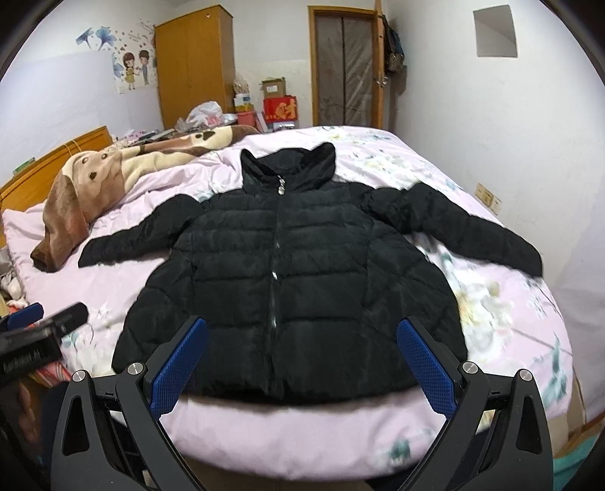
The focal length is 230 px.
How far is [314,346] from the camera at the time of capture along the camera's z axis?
10.34 inches

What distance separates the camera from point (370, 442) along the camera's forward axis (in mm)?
186

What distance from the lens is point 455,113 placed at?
116.9 cm

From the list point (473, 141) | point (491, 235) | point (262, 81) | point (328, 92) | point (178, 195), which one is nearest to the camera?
point (491, 235)

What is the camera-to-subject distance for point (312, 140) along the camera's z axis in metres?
1.10

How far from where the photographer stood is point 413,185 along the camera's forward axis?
1.581ft

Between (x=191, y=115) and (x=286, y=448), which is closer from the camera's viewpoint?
(x=286, y=448)

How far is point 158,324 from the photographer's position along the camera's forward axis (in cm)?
28.6

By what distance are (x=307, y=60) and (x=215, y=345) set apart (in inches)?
120.67

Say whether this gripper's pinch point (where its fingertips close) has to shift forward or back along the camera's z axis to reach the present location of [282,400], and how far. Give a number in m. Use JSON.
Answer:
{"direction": "forward", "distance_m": 0.101}

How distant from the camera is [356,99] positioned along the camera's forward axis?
2612 mm

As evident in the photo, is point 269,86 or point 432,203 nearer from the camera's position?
point 432,203

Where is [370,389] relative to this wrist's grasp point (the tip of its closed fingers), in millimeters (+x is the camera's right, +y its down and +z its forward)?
(75, 112, 85)

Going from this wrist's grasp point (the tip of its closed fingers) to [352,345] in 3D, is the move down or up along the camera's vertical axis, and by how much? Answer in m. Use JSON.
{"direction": "down", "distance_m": 0.073}

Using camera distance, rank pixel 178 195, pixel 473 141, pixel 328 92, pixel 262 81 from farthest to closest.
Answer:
pixel 328 92, pixel 262 81, pixel 473 141, pixel 178 195

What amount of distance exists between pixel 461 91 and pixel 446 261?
5.112ft

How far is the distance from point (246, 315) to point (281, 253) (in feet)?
0.43

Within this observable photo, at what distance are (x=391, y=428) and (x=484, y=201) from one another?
4.802 feet

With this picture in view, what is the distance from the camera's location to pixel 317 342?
268mm

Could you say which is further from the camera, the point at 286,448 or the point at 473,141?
the point at 473,141

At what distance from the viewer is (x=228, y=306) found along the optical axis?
31.9 centimetres

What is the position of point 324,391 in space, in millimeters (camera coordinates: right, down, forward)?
(26, 146, 215)

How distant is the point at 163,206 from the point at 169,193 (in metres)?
0.25

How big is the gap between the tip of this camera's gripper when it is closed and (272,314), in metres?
0.19

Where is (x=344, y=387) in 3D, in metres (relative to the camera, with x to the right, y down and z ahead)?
(0.047, 0.144, 0.218)

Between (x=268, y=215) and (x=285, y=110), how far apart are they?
2.49 metres

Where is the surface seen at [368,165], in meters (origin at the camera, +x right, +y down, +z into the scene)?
(0.228, -0.298, 0.723)
